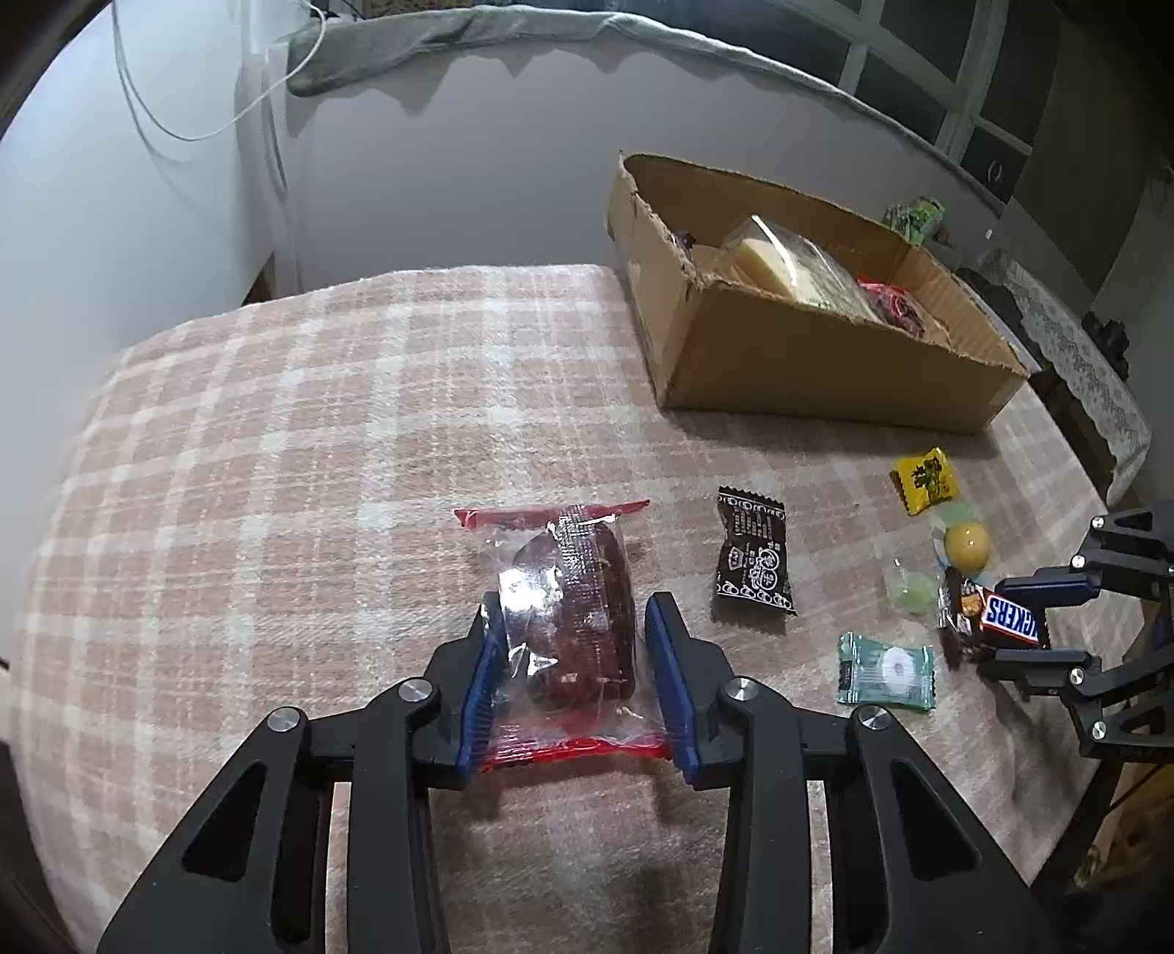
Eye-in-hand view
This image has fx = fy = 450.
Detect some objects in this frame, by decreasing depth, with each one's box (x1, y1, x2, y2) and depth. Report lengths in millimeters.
green snack bag: [883, 196, 945, 246], 592 mm
red snack package: [859, 280, 926, 338], 219 mm
bread in plastic bag: [715, 215, 882, 321], 208 mm
yellow wrapped candy: [894, 447, 958, 516], 177 mm
cardboard box: [608, 154, 1027, 433], 152 mm
black candy wrapper: [715, 487, 796, 614], 138 mm
green snack bag: [837, 632, 935, 711], 124 mm
red snack package: [456, 500, 668, 767], 95 mm

